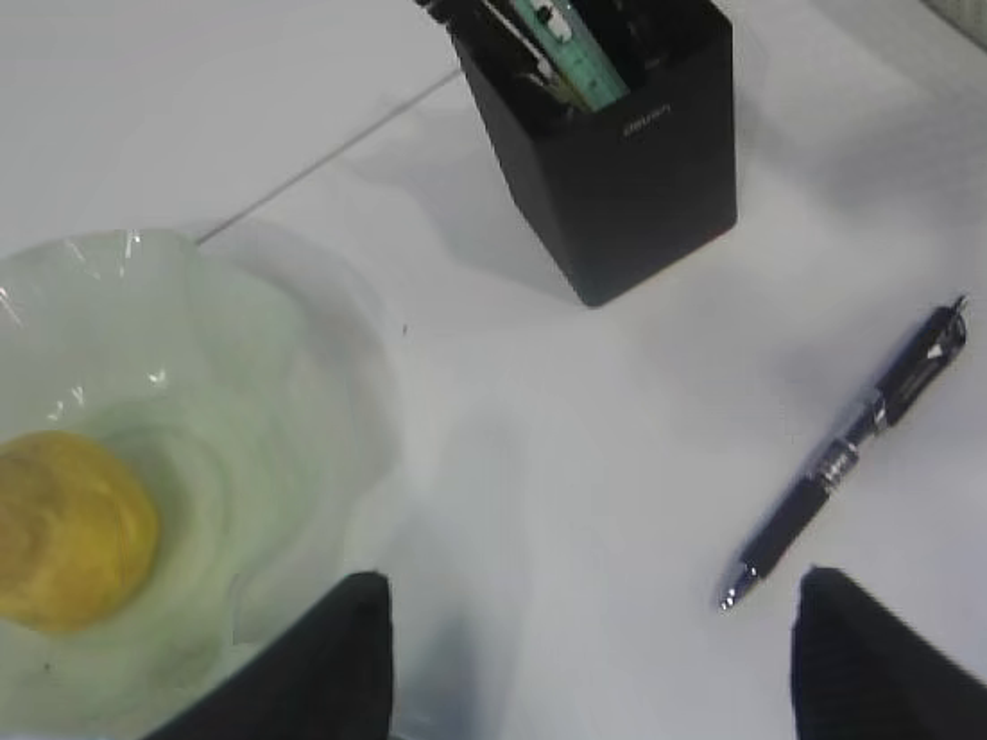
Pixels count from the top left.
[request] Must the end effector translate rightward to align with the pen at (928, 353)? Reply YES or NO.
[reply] YES
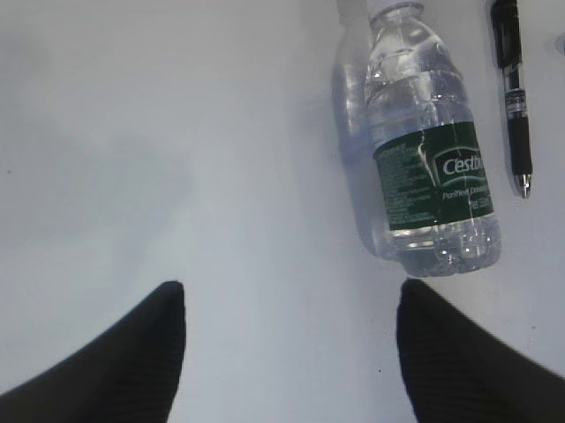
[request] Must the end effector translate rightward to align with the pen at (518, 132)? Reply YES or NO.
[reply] YES
